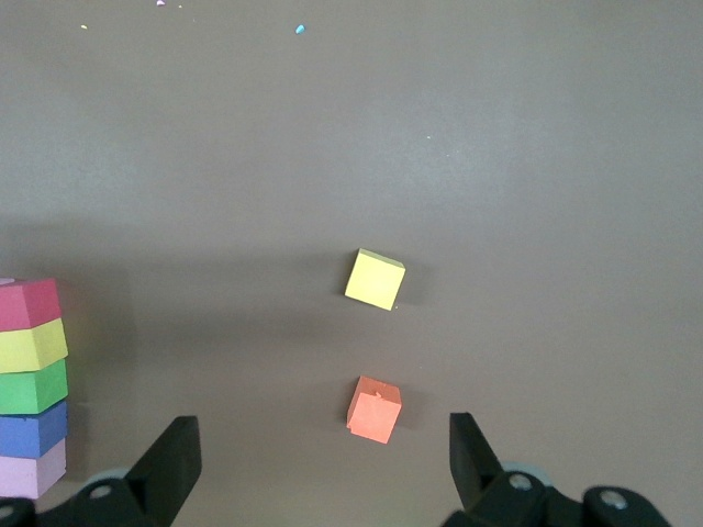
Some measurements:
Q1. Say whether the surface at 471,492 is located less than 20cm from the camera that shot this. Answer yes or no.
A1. Yes.

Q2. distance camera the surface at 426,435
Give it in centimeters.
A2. Around 63.9cm.

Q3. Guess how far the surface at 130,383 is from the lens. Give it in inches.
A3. Around 25.2in.

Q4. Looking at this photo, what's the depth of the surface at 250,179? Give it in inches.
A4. Around 23.1in.

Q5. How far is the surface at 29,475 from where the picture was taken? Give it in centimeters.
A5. Around 59.5cm.

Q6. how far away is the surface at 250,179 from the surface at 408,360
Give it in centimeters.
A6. Around 34.1cm.

